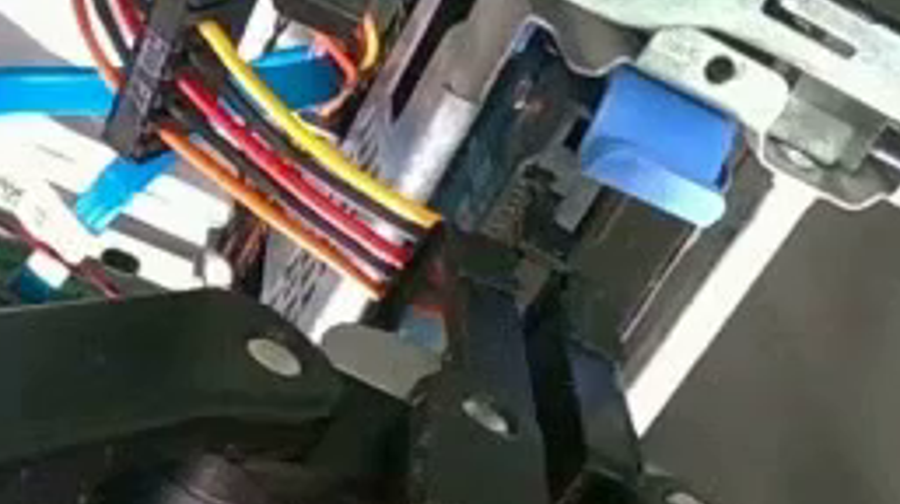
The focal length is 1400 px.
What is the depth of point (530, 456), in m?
0.118
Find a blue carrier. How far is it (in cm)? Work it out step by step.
Location: (656, 148)
Edges: (594, 117), (726, 175)
Size in pixels = √((726 - 594)² + (175 - 117)²) = 144 px
Actual size ≈ 1.6 cm
Distance from the camera = focal length · actual size / size in pixels = 1400 · 1.6 / 144 = 15.6 cm
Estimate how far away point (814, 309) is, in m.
0.255
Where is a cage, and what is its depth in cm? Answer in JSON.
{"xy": [800, 29], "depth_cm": 13.6}
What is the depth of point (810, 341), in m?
0.253
